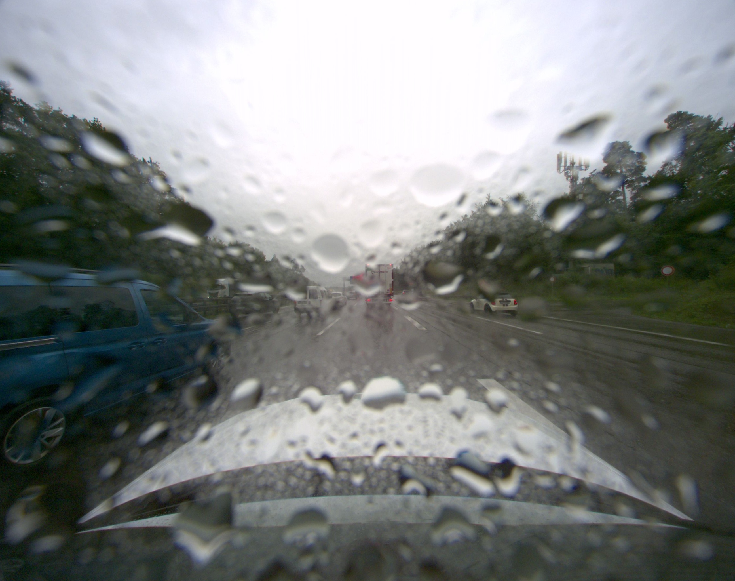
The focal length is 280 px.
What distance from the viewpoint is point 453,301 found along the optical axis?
43.3 metres

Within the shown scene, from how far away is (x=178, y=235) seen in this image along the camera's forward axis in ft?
223

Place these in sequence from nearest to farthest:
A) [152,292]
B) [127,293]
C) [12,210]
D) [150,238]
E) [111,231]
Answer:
[127,293] < [152,292] < [12,210] < [111,231] < [150,238]

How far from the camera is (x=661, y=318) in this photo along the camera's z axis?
13.3m

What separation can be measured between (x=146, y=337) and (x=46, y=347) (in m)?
1.04

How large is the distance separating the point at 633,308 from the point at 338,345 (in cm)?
1845

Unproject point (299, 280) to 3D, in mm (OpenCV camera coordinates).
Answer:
(-4404, -460, 16475)

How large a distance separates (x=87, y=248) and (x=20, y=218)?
718 cm

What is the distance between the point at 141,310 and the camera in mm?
3596

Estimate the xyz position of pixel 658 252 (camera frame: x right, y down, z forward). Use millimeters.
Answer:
(38421, -4846, 37014)

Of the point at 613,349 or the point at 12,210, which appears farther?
the point at 12,210

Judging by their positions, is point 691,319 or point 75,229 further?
point 75,229

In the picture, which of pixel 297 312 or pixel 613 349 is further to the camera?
pixel 297 312

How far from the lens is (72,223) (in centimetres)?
3832

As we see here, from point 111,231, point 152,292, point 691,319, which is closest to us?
point 152,292

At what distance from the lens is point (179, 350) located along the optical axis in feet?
13.5

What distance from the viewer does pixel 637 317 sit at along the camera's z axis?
13845mm

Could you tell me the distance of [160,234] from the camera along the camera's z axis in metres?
61.1

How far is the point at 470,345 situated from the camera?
24.1 ft

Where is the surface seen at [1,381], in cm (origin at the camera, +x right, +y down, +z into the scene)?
(-294, 72, 218)

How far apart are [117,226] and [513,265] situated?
62.9m

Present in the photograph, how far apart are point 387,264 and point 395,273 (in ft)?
3.74

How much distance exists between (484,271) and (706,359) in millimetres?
50373
